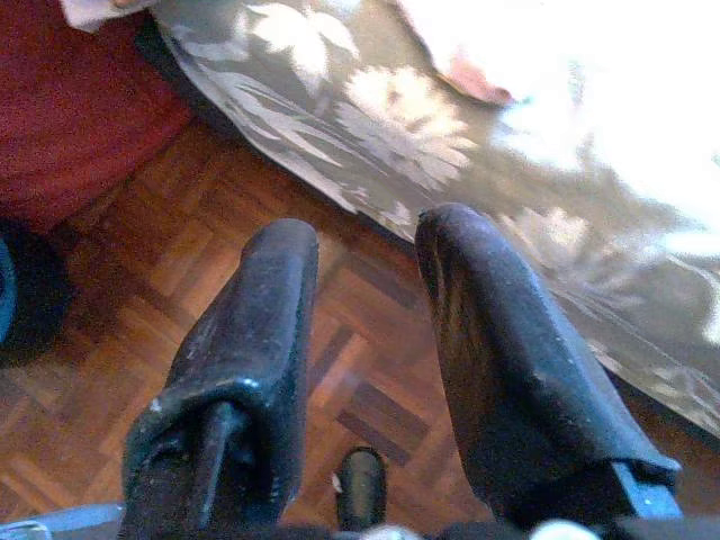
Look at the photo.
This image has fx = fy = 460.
Prompt: Please estimate how far the surface at [578, 216] lies from the grey flowered cover at pixel [372, 134]. I need it in mm.
Response: Best guess: 160 millimetres.

Prompt: If you measured from the camera, would the grey flowered cover at pixel [372, 134] or the surface at [315, 448] be closer?
Response: The grey flowered cover at pixel [372, 134] is closer to the camera.

Prompt: What's the distance from my viewpoint to the surface at [578, 216]? I need it in mm.
Response: The camera is 302 millimetres from the surface at [578, 216].

